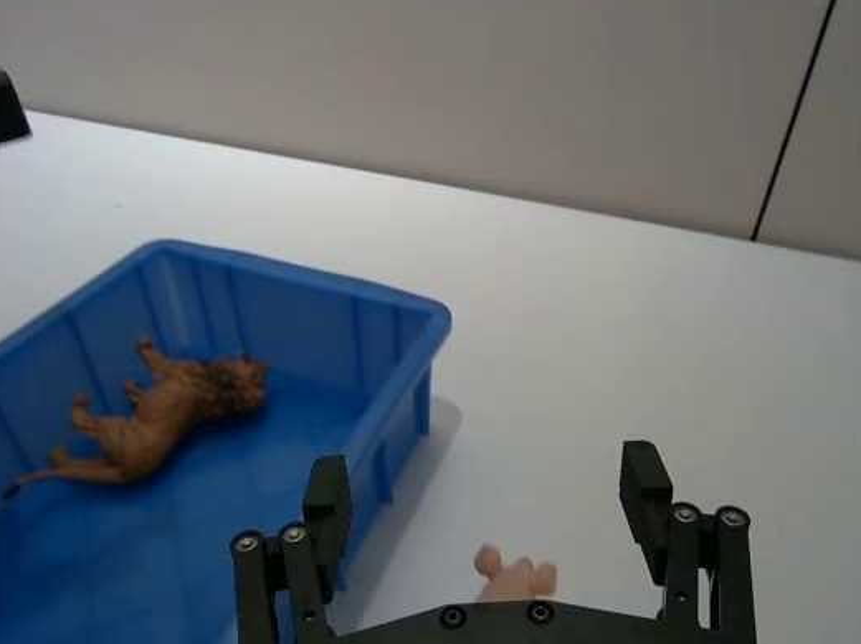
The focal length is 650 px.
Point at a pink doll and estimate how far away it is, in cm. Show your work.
Pixel: (514, 573)
Edges: (478, 573), (557, 573)
Size in the image = 557 − 478 = 79 px
Actual size ≈ 2.9 cm
Distance = focal length × actual size ÷ size in the image = 650 × 2.9 ÷ 79 = 23.9 cm
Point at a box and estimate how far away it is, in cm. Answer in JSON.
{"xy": [296, 273], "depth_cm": 33.7}
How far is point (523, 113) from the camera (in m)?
0.535
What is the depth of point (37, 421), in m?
0.294
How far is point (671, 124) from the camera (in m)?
0.504
